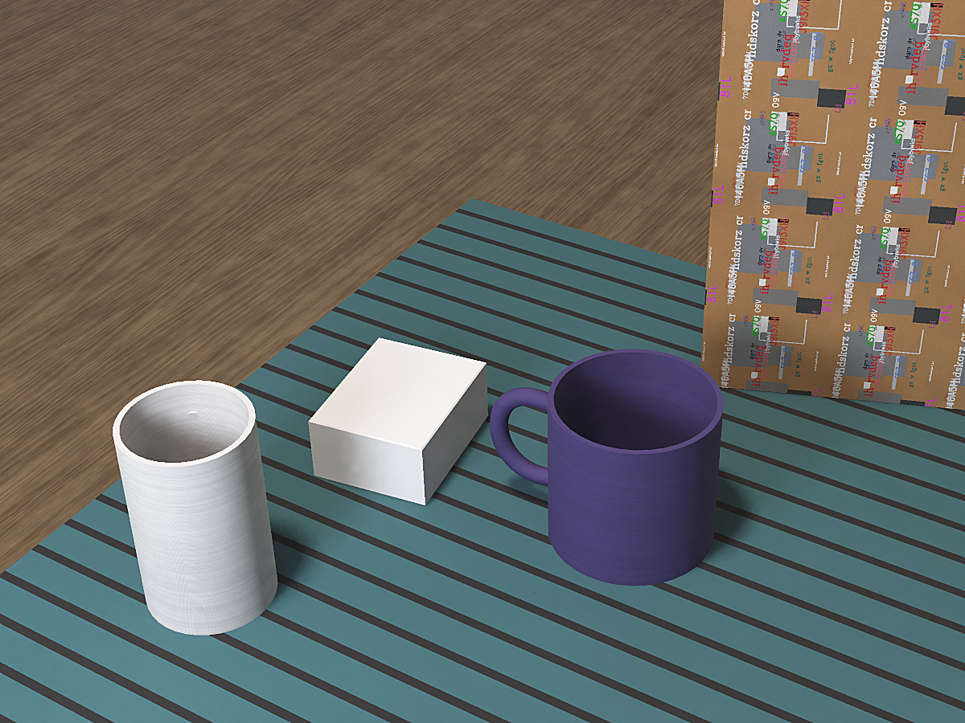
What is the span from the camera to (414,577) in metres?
0.842

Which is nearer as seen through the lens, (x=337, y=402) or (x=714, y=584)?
(x=714, y=584)

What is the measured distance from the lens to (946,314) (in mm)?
910

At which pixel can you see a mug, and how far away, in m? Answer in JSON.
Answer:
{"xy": [622, 490], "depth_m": 0.797}

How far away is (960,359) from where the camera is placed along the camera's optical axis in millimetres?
925

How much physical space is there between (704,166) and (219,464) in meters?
2.358

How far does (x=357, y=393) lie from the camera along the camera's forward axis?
907 millimetres

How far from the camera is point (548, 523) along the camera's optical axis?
0.870 metres

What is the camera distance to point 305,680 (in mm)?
785

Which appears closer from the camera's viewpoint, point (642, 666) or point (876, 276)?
point (642, 666)

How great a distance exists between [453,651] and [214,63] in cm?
280.4

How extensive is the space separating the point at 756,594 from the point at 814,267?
19.5cm

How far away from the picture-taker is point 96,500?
2.949ft

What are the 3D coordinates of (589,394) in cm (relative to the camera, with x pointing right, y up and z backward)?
(5.7, -1.7, -86.1)

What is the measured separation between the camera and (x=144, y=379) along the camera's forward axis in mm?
2512

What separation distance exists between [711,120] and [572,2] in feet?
2.089

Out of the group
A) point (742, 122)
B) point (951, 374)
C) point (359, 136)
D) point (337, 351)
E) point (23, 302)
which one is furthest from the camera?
point (359, 136)

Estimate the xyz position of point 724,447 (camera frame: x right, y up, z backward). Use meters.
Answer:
(0.137, -0.049, -0.923)
